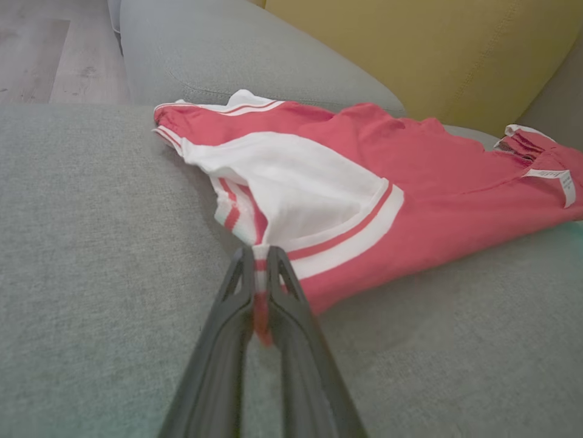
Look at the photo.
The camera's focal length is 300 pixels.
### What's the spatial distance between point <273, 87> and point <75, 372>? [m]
Somewhere around 0.520 metres.

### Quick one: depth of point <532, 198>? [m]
It's 0.296 metres away.

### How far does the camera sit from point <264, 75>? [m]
0.534 metres, roughly.

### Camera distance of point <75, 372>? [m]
That's 0.099 metres.

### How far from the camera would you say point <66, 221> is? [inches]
Close to 5.7 inches.

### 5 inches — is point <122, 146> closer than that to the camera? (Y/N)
N

